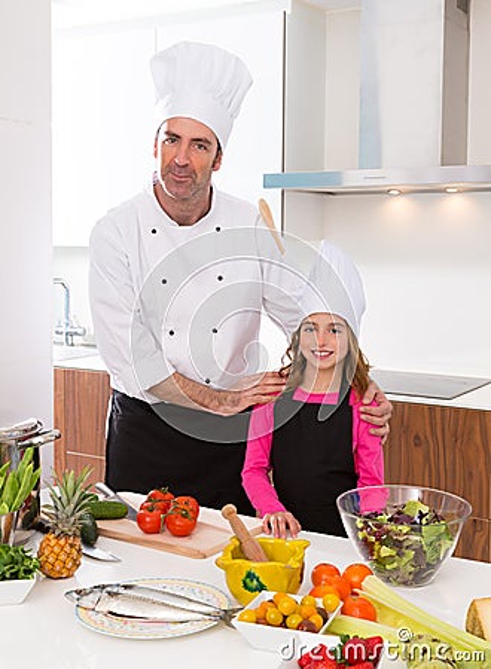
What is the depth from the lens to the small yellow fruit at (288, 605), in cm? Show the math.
Opposite edges: (291, 596), (282, 614)
Real span across the view ≈ 2.5 cm
Span in pixels = √((291 - 282)² + (614 - 596)²) = 20 px
Focal length ≈ 950 px
Depth = focal length · real span / span in pixels = 950 · 2.5 / 20 = 118.8 cm
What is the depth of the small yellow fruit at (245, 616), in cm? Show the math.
Opposite edges: (237, 618), (256, 618)
Real span across the view ≈ 2.4 cm
Span in pixels = 256 - 237 = 19 px
Depth = focal length · real span / span in pixels = 950 · 2.4 / 19 = 120.0 cm
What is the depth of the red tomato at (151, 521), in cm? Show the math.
Opposite edges: (150, 503), (150, 534)
Real span across the view ≈ 5.1 cm
Span in pixels = 534 - 503 = 31 px
Depth = focal length · real span / span in pixels = 950 · 5.1 / 31 = 156.3 cm
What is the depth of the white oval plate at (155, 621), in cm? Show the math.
Opposite edges: (75, 607), (229, 607)
Real span across the view ≈ 19.6 cm
Span in pixels = 229 - 75 = 154 px
Depth = focal length · real span / span in pixels = 950 · 19.6 / 154 = 120.9 cm
